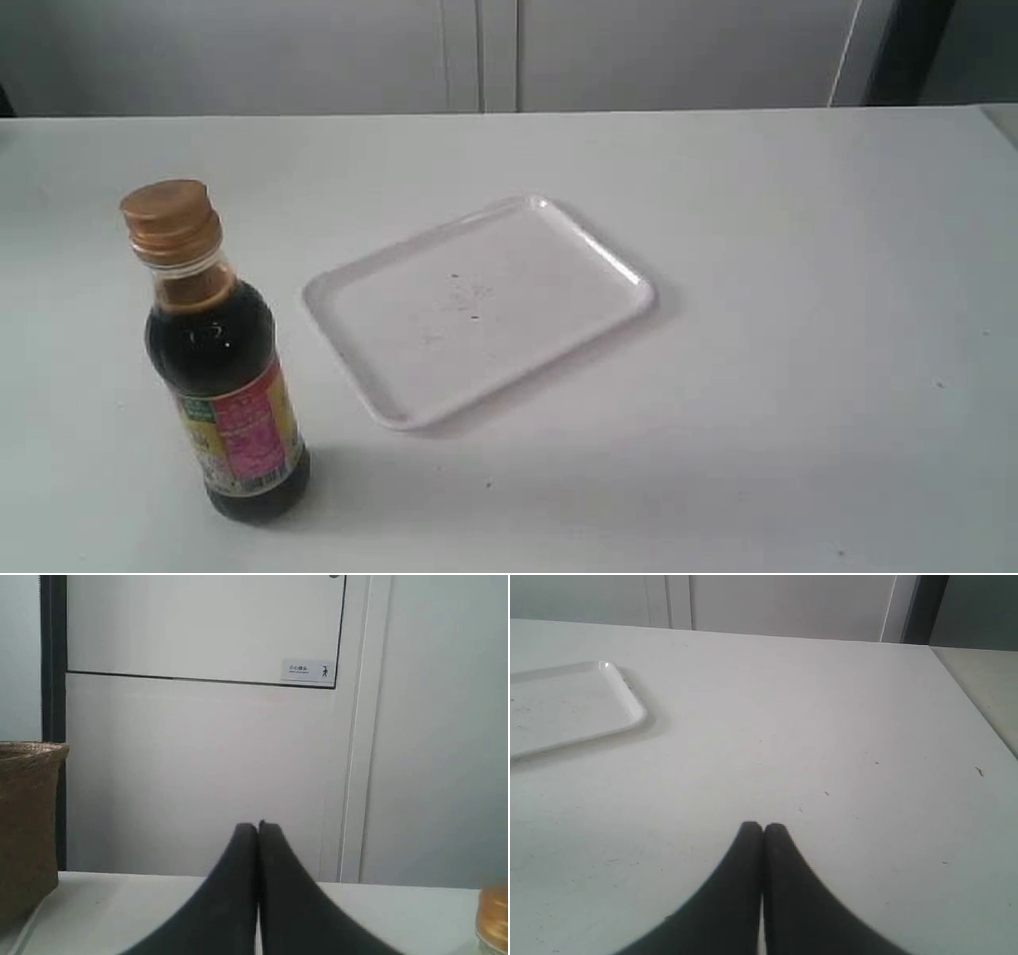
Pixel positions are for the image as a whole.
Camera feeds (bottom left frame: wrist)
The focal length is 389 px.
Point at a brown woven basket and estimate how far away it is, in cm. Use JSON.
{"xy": [23, 827], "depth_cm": 54.1}
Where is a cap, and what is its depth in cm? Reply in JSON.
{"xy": [495, 918], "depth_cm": 41.5}
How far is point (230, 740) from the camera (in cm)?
115.9
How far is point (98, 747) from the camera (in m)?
1.159
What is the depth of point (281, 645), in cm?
113.7
